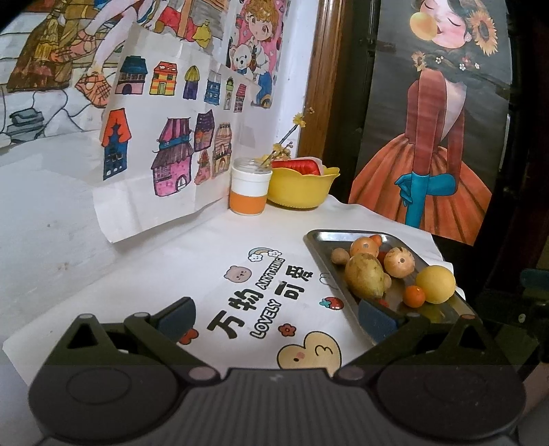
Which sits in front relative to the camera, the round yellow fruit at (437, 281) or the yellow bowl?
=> Of the round yellow fruit at (437, 281) and the yellow bowl, the one in front from the camera's view is the round yellow fruit.
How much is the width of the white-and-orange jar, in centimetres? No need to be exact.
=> The width across the white-and-orange jar works out to 8 cm.
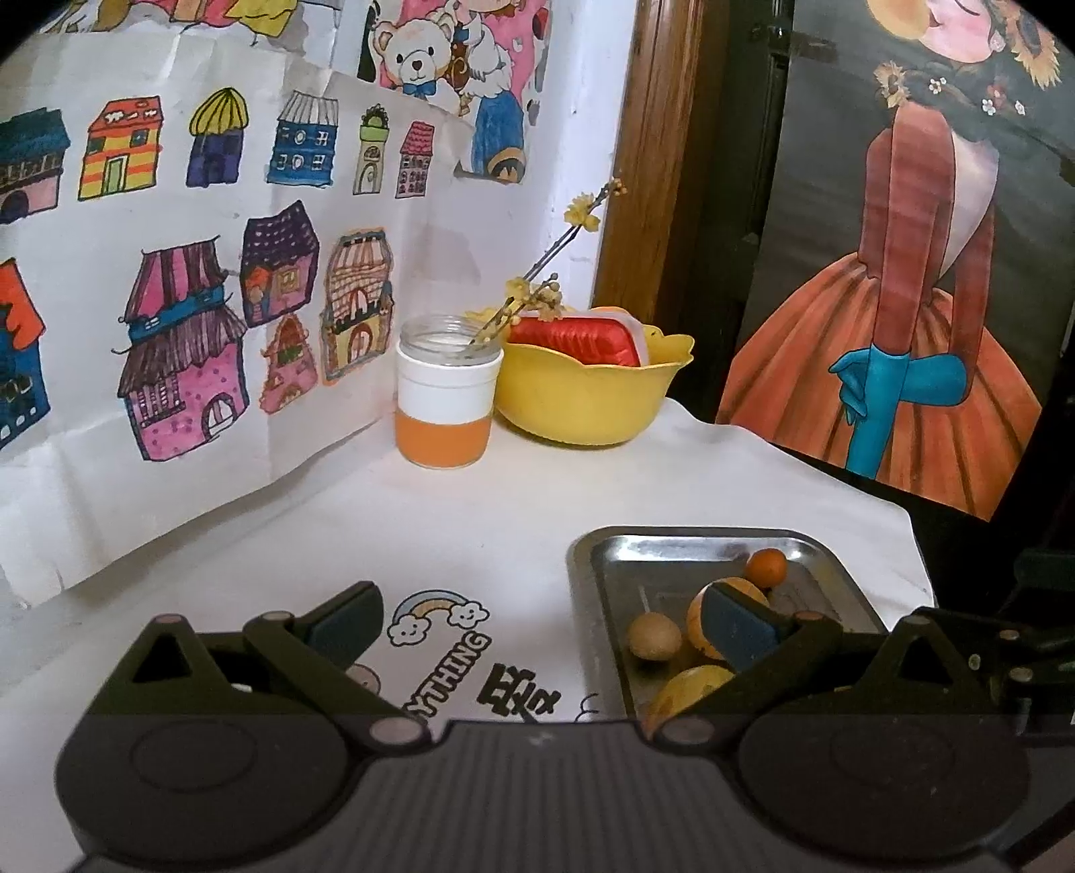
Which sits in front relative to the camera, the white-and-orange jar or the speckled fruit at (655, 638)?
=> Of the white-and-orange jar and the speckled fruit at (655, 638), the one in front from the camera's view is the speckled fruit.
